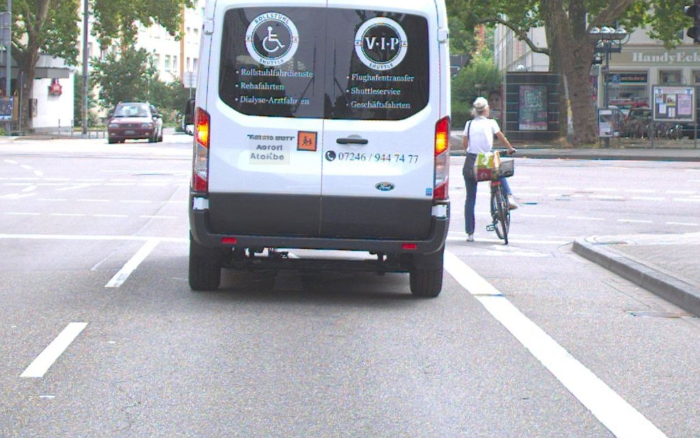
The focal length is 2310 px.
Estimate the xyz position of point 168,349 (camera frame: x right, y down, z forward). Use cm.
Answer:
(-110, 79, 1419)

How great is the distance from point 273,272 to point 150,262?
11.1 ft

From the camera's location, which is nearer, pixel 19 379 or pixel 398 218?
pixel 19 379

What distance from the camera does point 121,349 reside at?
14045mm

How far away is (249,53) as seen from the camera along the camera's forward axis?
1754 centimetres

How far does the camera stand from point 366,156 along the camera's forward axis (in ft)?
57.2

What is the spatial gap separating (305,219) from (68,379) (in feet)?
16.8

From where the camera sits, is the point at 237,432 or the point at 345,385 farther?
the point at 345,385

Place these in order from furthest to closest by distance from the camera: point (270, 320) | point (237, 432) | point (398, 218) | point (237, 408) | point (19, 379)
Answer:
point (398, 218) → point (270, 320) → point (19, 379) → point (237, 408) → point (237, 432)

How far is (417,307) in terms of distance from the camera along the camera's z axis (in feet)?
58.2

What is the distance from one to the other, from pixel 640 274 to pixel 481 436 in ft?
35.0

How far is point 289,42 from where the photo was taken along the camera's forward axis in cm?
1744

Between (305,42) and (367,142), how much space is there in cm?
94

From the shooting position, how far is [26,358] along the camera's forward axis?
44.5 ft

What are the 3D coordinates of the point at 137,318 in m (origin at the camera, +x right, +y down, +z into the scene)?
(-1.46, 0.68, 15.96)

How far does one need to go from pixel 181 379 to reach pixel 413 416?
180 cm

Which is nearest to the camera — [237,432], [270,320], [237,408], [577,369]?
[237,432]

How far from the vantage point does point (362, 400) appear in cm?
1193

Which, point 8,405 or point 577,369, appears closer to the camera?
point 8,405

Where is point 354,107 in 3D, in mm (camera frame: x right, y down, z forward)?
(32, -834, 17422)

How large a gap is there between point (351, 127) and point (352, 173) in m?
0.34

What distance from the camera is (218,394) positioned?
12.1 m

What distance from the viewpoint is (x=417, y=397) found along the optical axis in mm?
12251
